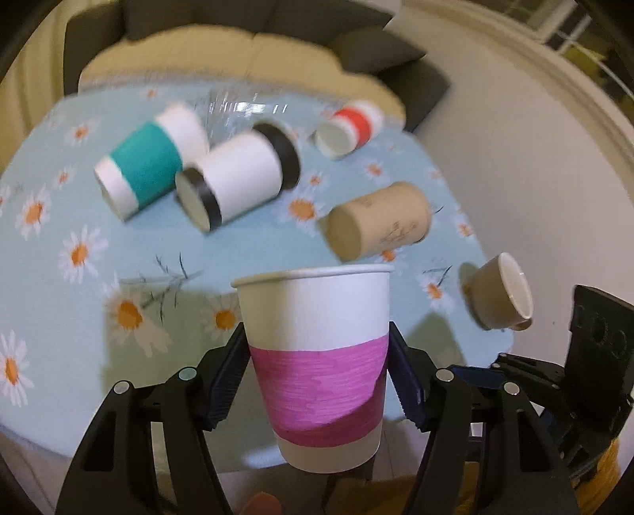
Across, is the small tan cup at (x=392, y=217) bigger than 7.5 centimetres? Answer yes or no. no
